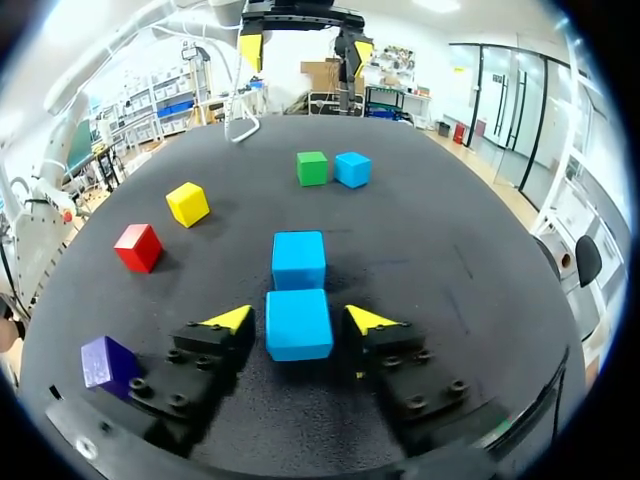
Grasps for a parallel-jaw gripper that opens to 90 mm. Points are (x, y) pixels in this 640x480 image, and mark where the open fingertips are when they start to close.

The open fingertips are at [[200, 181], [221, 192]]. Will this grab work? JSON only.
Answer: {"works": false, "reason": "misses"}

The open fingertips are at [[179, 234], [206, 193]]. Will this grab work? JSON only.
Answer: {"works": true}

